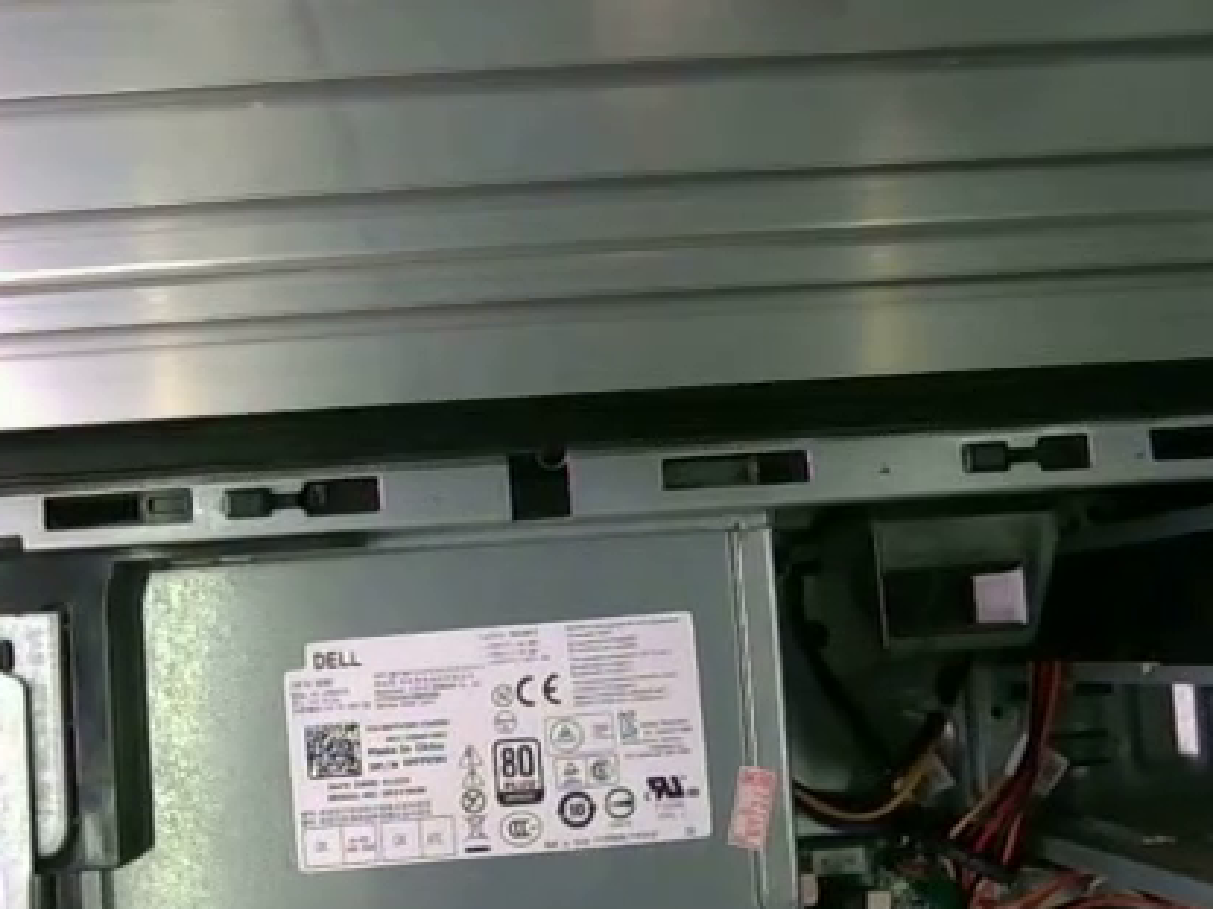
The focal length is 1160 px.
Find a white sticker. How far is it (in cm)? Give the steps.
Pixel: (545, 738)
Endpoints: (289, 759), (703, 724)
Apparent size = √((703 − 289)² + (759 − 724)²) = 415 px
True size ≈ 7.8 cm
Distance = focal length × true size / apparent size = 1160 × 7.8 / 415 = 21.8 cm
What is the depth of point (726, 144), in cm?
38.8
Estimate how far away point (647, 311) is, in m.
0.384
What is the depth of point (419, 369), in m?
0.382
